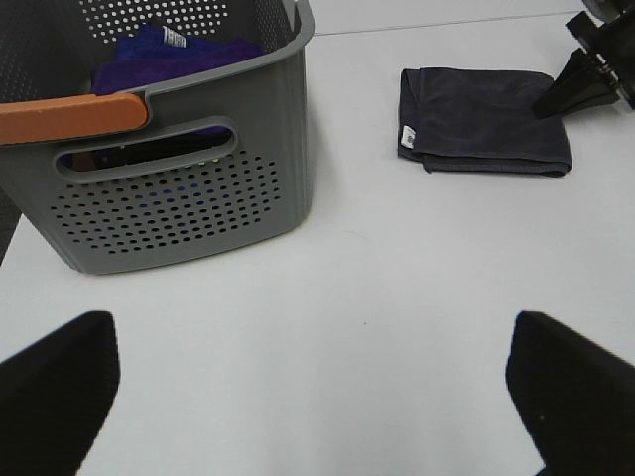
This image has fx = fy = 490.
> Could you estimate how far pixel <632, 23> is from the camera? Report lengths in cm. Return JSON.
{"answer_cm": 43.7}
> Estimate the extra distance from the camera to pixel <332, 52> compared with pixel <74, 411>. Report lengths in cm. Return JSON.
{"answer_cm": 55.6}
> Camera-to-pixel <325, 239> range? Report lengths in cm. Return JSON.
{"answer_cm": 45.5}
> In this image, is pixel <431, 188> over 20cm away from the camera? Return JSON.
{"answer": true}
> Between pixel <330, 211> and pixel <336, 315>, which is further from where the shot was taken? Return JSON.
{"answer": "pixel <330, 211>"}
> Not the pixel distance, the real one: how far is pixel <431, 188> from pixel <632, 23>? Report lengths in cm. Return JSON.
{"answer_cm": 22.5}
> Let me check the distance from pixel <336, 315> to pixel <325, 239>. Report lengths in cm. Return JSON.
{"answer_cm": 8.0}
